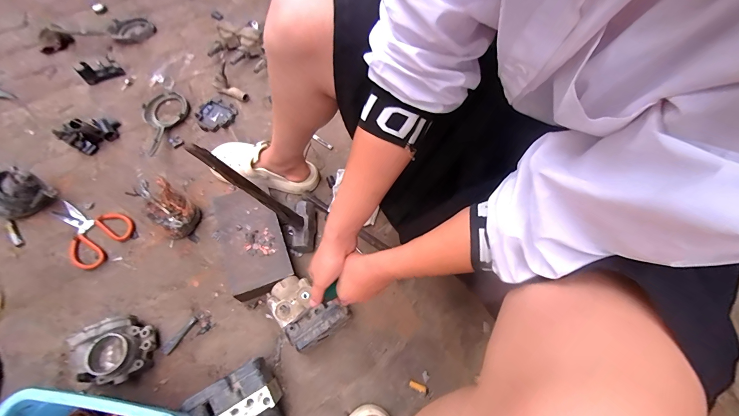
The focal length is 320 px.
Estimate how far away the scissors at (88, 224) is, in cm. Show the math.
Edges: (62, 221), (134, 221)
True size across the line of sight ≈ 15.8 cm
Apparent size = 134 − 62 = 72 px
Depth = focal length × true size / apparent size = 320 × 15.8 / 72 = 70.2 cm
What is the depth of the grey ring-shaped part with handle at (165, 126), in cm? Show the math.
Edges: (190, 105), (147, 153)
True size across the line of sight ≈ 16.6 cm
Apparent size = √((190 − 147)² + (153 − 105)²) = 64 px
Depth = focal length × true size / apparent size = 320 × 16.6 / 64 = 83.0 cm
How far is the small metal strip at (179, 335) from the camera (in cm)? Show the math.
Edges: (162, 353), (198, 319)
True size across the line of sight ≈ 9.6 cm
Apparent size = √((198 − 162)² + (353 − 319)²) = 50 px
Depth = focal length × true size / apparent size = 320 × 9.6 / 50 = 61.4 cm
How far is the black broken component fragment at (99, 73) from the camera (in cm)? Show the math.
Edges: (74, 67), (125, 74)
True size across the line of sight ≈ 14.8 cm
Apparent size = √((125 − 74)² + (74 − 67)²) = 51 px
Depth = focal length × true size / apparent size = 320 × 14.8 / 51 = 92.9 cm
